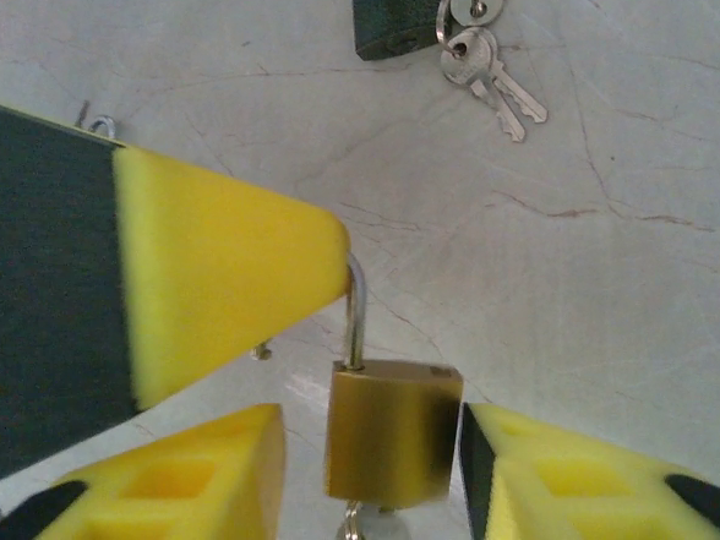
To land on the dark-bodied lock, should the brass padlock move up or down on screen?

Up

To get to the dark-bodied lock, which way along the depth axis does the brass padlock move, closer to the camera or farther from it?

Farther

